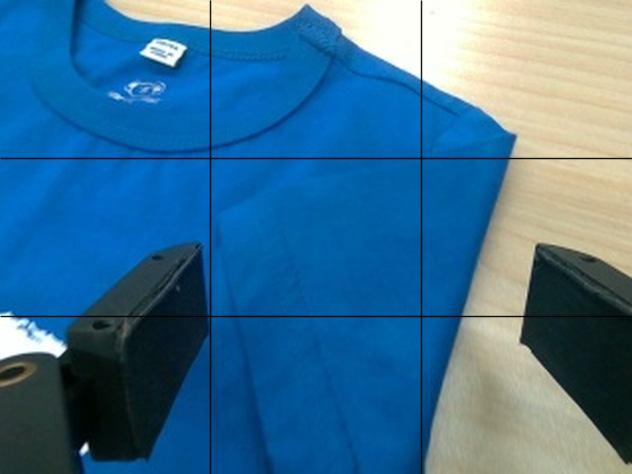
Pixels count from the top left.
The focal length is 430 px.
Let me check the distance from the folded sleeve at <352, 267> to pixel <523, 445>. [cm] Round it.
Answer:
6 cm.
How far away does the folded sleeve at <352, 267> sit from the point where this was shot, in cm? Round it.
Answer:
12 cm.
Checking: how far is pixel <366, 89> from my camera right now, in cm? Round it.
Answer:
17 cm.
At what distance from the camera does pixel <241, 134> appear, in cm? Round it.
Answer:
16 cm.
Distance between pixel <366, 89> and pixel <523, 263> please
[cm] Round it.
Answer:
9 cm.
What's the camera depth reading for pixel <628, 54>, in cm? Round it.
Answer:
18 cm.
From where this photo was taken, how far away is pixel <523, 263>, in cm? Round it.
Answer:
13 cm.
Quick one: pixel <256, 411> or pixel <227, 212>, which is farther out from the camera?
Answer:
Pixel <227, 212>.
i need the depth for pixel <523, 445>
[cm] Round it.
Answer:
11 cm.
